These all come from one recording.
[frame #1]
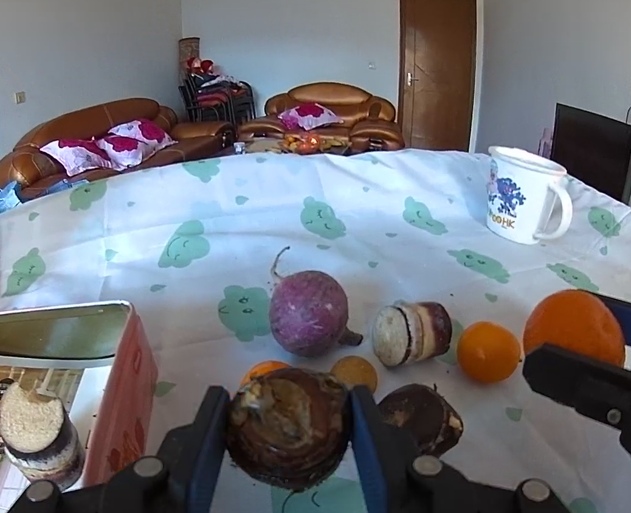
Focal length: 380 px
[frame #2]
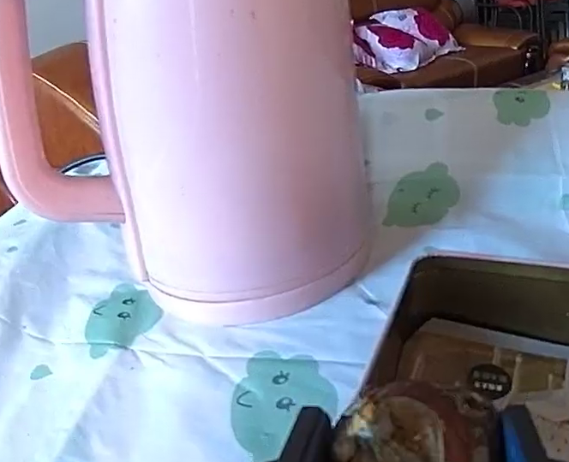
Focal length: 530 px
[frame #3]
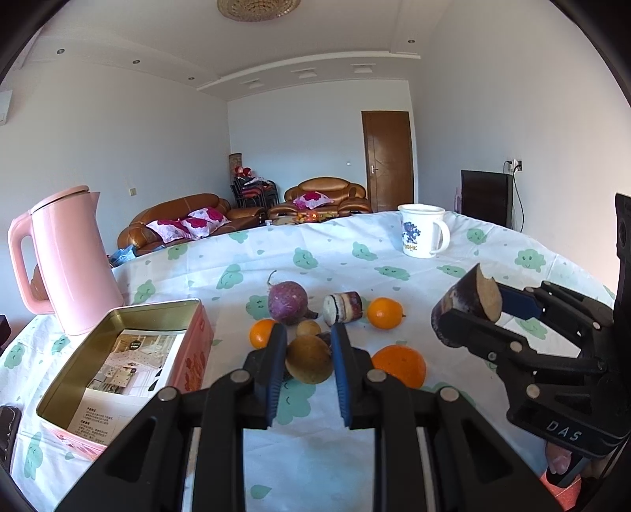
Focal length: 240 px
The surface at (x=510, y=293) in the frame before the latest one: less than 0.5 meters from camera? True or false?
true
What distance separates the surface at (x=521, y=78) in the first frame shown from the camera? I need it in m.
about 2.73 meters
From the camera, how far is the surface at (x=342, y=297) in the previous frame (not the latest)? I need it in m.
about 0.27 meters
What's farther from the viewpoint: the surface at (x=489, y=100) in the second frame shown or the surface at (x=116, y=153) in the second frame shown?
the surface at (x=489, y=100) in the second frame shown
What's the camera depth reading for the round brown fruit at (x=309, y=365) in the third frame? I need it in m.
about 0.11 meters
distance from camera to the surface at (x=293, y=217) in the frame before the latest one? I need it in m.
about 0.25 meters
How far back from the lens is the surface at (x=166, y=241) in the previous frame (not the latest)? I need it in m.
about 0.26 meters
